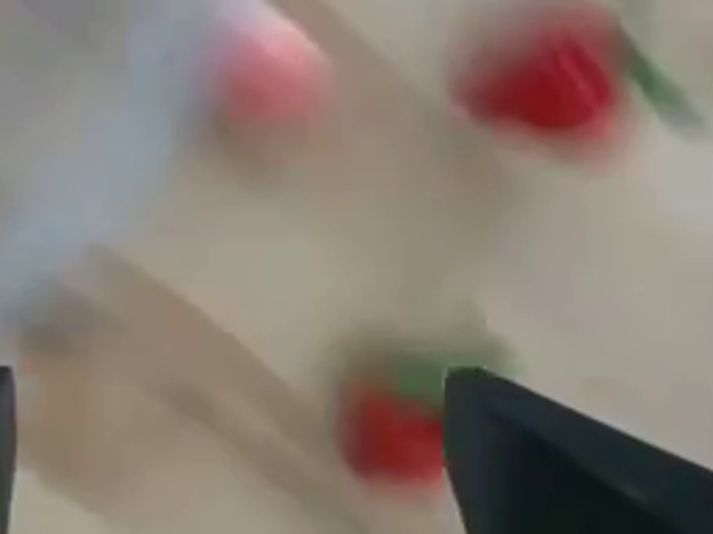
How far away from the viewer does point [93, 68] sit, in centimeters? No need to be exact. 19 cm
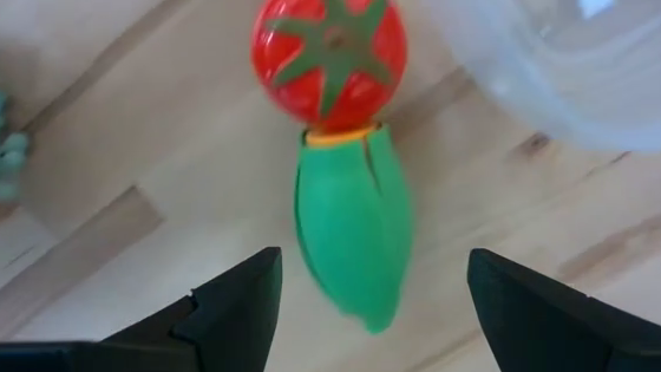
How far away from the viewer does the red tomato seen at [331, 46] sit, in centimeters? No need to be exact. 12 cm
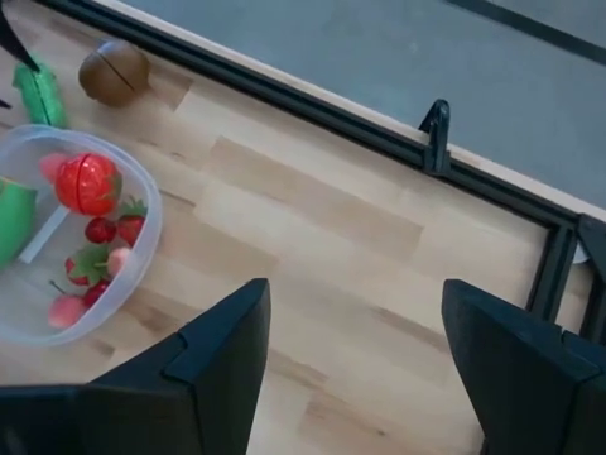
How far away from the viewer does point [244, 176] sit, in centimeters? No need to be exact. 41 cm
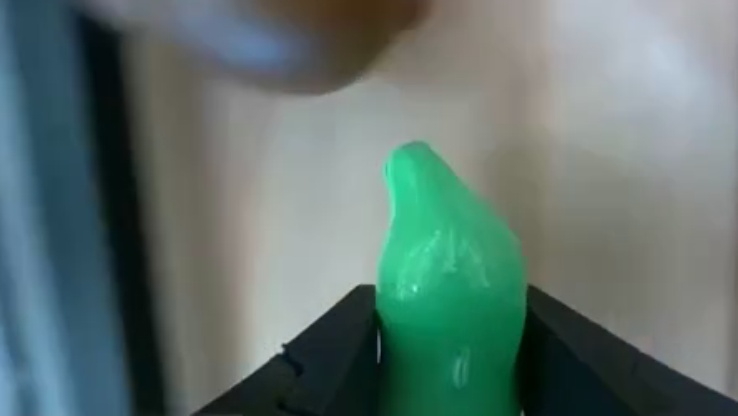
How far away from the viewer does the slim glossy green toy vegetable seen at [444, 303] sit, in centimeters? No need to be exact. 8 cm
